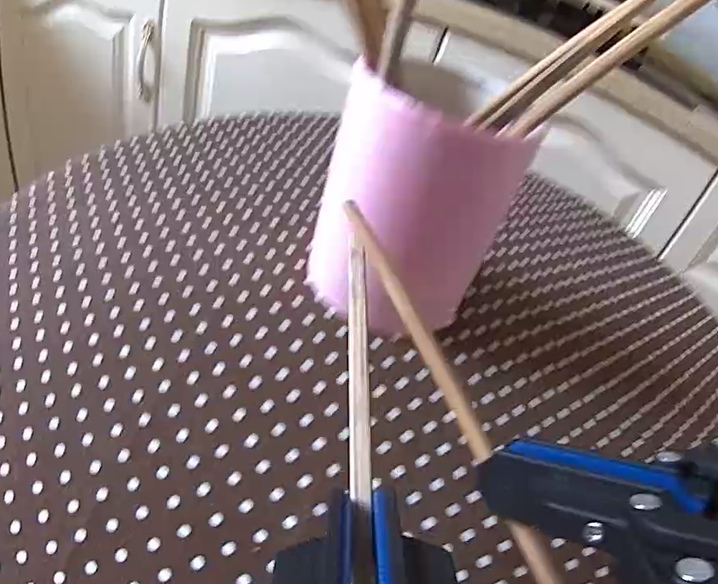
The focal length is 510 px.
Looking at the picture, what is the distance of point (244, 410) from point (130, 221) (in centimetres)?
13.4

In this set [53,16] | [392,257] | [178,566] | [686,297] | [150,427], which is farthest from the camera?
[53,16]

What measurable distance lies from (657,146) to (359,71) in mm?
566

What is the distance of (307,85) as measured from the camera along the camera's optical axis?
0.69 metres

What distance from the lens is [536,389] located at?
0.24m

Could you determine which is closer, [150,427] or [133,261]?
[150,427]

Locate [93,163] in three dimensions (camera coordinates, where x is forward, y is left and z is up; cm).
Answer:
(28.8, 16.8, 8.8)

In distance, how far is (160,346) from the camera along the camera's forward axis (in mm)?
204

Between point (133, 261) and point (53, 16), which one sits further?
point (53, 16)

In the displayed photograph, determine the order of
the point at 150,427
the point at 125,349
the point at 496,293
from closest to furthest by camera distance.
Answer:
the point at 150,427 → the point at 125,349 → the point at 496,293

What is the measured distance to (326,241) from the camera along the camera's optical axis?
0.24 m

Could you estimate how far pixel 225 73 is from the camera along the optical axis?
702 millimetres

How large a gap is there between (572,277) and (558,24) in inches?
23.49

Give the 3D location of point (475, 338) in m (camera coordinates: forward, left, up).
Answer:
(0.254, -0.059, -0.023)

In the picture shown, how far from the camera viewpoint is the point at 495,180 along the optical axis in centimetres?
20.2

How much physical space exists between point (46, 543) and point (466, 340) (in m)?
0.21

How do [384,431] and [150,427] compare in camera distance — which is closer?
[150,427]

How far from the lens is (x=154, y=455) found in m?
0.17

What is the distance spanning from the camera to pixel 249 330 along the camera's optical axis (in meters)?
0.22

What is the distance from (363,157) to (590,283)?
0.20 metres

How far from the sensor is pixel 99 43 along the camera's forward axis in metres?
0.70

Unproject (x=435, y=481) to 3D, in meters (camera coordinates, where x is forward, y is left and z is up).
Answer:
(0.191, -0.031, -0.074)

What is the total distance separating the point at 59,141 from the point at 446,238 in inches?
37.13
